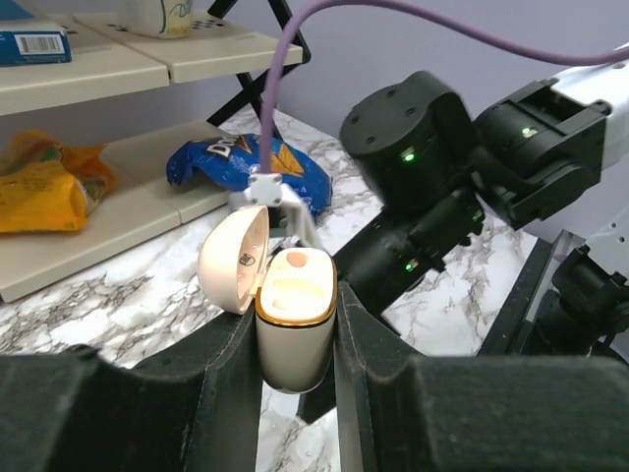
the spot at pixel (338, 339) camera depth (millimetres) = 99
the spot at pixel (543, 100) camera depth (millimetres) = 268
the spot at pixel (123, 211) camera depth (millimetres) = 544
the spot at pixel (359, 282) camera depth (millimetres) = 265
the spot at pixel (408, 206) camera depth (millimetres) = 246
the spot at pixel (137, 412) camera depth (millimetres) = 47
